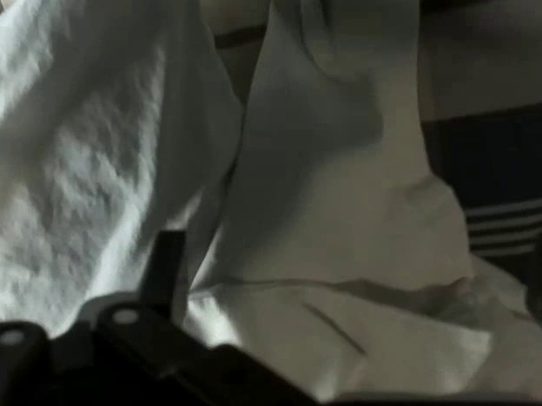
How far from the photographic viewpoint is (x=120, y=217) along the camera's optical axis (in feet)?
0.883

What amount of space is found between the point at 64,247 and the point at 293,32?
181 millimetres

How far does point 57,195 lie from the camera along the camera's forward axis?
26.3cm

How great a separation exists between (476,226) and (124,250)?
0.863 ft

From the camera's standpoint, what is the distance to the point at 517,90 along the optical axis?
39.3 cm

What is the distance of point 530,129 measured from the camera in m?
0.406

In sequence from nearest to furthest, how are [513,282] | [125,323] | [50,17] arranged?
[125,323] → [50,17] → [513,282]

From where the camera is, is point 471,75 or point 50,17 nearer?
point 50,17

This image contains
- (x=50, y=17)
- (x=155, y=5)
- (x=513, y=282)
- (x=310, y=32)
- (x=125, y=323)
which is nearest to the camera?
(x=125, y=323)

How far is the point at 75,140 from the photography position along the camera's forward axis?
0.261m

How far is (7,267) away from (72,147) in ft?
0.194

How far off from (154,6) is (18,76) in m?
0.064

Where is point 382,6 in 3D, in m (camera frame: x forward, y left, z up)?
(0.358, -0.062, 0.110)

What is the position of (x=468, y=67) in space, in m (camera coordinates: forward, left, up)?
(0.384, -0.117, 0.081)

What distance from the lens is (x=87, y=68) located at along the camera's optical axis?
0.839 feet

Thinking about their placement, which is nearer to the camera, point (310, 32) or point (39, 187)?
point (39, 187)

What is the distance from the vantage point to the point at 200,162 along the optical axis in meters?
0.287

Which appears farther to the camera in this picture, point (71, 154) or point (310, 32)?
point (310, 32)

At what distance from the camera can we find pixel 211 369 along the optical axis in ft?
0.306

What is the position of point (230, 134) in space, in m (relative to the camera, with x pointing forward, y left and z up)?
(0.307, 0.020, 0.033)

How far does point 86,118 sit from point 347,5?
0.172 metres

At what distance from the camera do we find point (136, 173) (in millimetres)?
267

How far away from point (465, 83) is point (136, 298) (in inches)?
12.44
